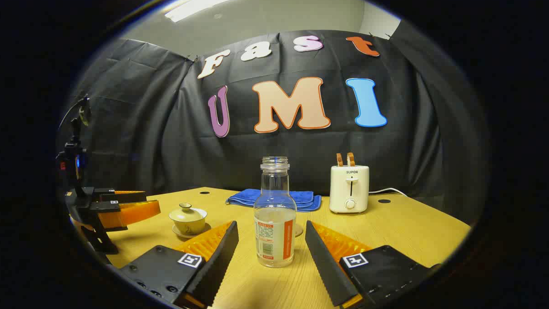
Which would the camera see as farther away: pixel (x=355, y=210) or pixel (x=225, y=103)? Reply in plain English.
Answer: I think pixel (x=225, y=103).
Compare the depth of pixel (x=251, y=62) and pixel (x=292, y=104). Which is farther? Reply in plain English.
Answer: pixel (x=251, y=62)
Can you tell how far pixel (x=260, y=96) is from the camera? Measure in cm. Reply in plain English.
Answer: The camera is 71.4cm from pixel (x=260, y=96).
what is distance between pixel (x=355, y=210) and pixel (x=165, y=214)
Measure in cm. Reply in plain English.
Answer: Just about 59.7cm.
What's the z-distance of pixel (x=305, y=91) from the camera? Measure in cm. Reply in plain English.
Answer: Roughly 63.8cm from the viewpoint.
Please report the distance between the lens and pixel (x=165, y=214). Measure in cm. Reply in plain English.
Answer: Roughly 33.0cm.
